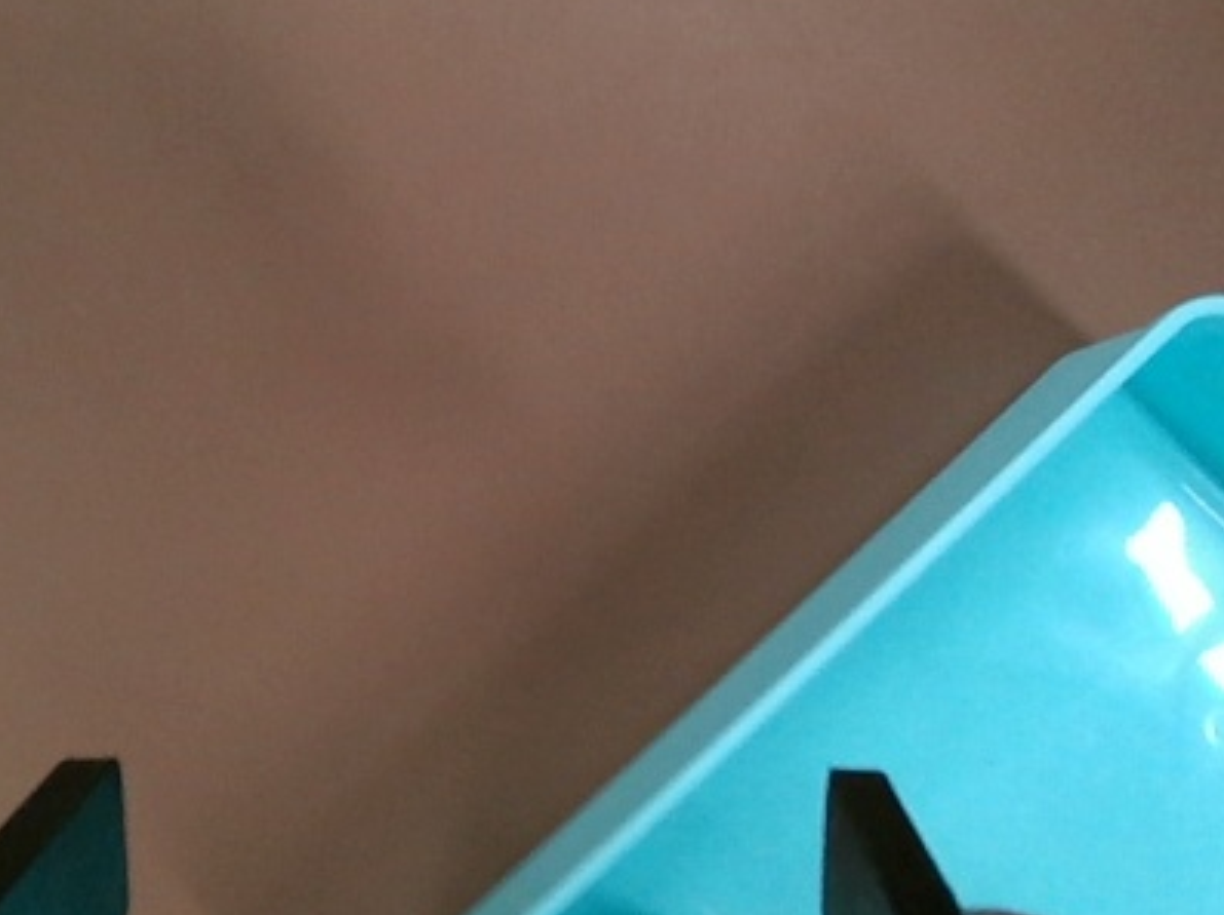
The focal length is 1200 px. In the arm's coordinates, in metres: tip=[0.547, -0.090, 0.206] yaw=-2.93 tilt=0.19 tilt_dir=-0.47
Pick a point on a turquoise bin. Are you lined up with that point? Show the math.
Turquoise bin: pixel (1188, 660)
Going straight down, the gripper lands at: (620, 549)
Gap right in the image ≈ 0.168 m
Gap up in the image ≈ -0.032 m
Image right, in the arm's axes = (cos(yaw), sin(yaw)) = (cos(-2.93), sin(-2.93)) = (-0.978, -0.210)
Image up, in the arm's axes = (-sin(yaw), cos(yaw)) = (0.210, -0.978)
Move = gap right × image right + gap up × image up = 0.168 × (-0.978, -0.210) + (-0.032) × (0.210, -0.978) = (-0.171, -0.004) m
New position = tip + move = (0.547, -0.090) + (-0.171, -0.004) = (0.376, -0.094) m
Length of the move = √((-0.171)² + (-0.004)²) = 0.171 m
Lined up (within 0.02 m)? 0.171 ≥ 0.02, so no
